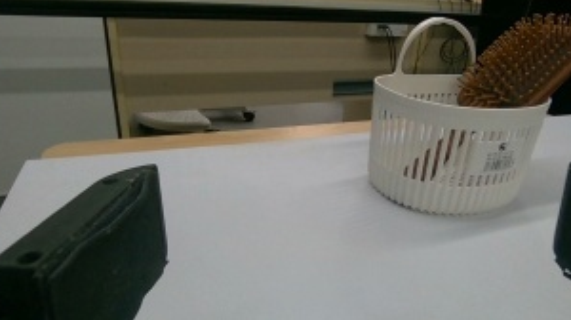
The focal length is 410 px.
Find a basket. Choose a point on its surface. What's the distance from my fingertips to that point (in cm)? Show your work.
Where the fingertips would meet: at (349, 181), depth ≈ 11.4 cm
Basket: at (450, 149), depth ≈ 33.4 cm
Ahead = object depth − fingertip depth = 33.4 − 11.4 = 22.0 cm
Right of the fingertips ≈ 10.0 cm
Down from the fingertips ≈ -1.1 cm
Total distance = √(ahead² + right² + down²) = √(22.0² + 10.0² + (-1.1)²) = 24.2 cm
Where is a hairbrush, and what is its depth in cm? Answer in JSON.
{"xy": [531, 60], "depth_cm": 37.6}
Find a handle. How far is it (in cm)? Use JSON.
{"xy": [433, 21], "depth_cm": 39.3}
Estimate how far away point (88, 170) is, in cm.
39.6
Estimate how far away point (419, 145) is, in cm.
34.3
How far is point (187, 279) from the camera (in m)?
0.269
